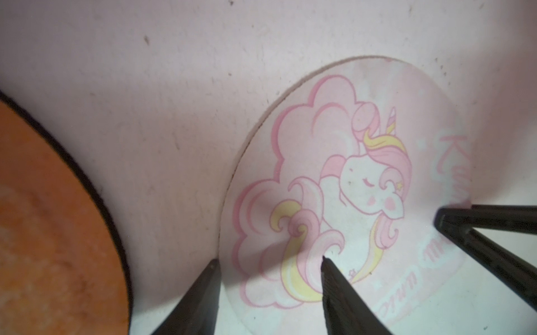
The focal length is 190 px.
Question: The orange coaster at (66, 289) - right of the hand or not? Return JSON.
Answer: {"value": false}

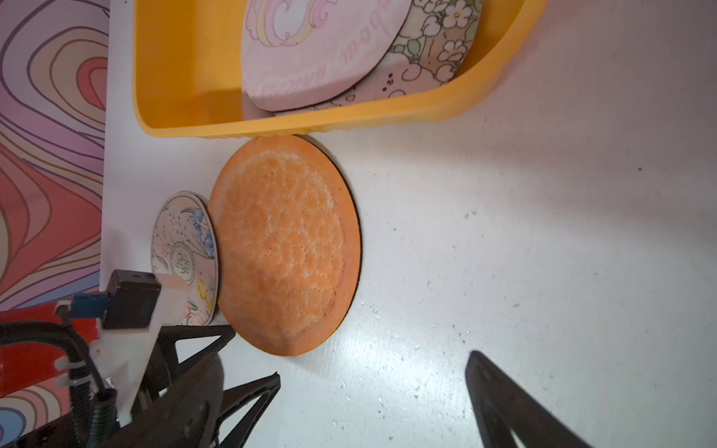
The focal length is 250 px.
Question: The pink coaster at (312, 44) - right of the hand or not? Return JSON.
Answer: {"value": false}

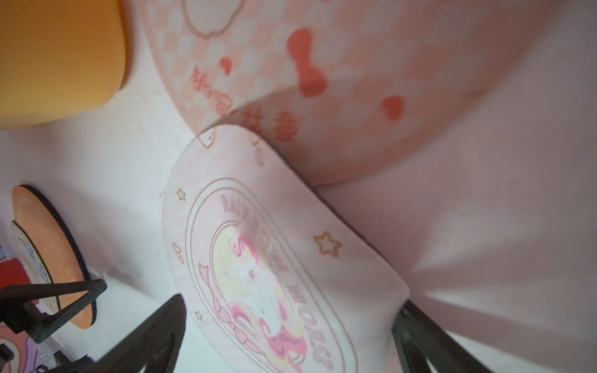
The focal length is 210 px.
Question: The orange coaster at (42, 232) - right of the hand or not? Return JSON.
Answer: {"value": false}

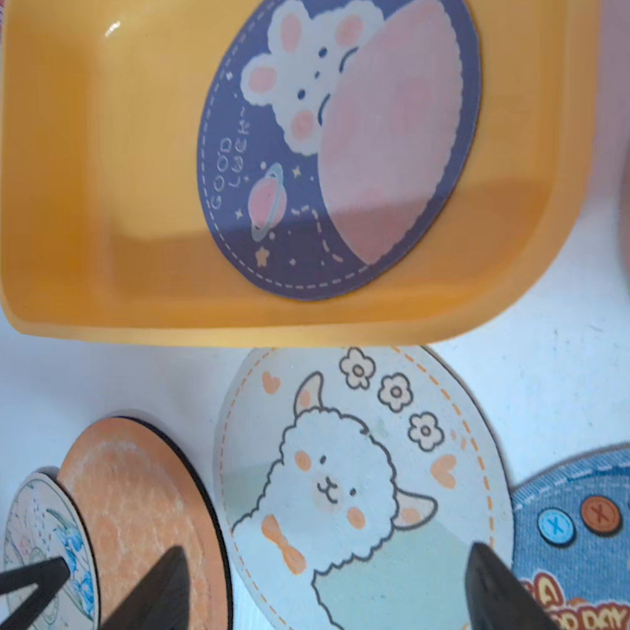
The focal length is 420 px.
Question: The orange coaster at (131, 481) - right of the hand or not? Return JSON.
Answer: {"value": false}

